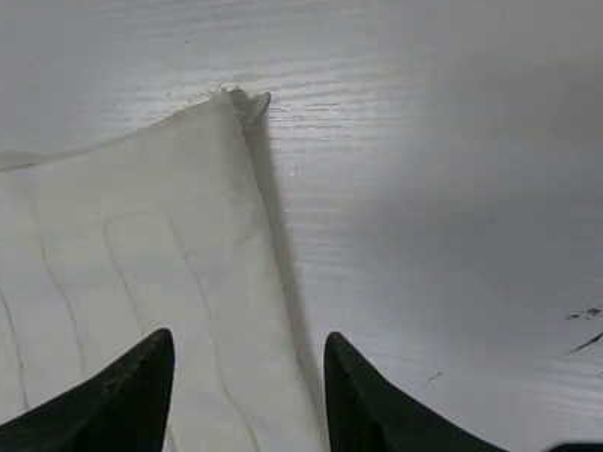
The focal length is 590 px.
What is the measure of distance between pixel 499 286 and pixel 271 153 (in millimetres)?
97

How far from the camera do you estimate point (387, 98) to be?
208 millimetres

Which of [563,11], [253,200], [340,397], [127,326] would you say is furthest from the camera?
[127,326]

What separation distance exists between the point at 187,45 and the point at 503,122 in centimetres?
11.7

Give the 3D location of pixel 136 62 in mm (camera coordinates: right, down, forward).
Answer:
(-65, -64, 234)

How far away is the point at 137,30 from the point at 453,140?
0.414 feet

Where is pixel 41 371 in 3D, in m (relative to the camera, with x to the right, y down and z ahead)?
(-0.134, 0.075, 0.291)

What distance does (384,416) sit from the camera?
8.9cm

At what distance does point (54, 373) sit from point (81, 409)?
223mm

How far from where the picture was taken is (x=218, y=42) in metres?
0.221

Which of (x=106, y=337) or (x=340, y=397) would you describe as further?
(x=106, y=337)

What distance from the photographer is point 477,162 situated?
205 millimetres

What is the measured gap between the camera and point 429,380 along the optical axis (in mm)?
231

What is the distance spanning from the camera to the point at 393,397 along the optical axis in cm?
9.9

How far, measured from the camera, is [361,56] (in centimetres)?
20.7

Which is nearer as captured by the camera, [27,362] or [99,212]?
[99,212]

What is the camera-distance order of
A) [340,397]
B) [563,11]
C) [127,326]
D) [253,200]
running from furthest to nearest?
[127,326], [253,200], [563,11], [340,397]

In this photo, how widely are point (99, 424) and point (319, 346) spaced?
0.162 m

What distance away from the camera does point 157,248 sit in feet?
0.820

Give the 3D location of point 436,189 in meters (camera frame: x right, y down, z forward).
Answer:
(0.047, -0.012, 0.211)

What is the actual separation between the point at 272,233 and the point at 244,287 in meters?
0.027

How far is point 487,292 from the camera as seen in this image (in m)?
0.215

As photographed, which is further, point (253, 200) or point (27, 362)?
point (27, 362)
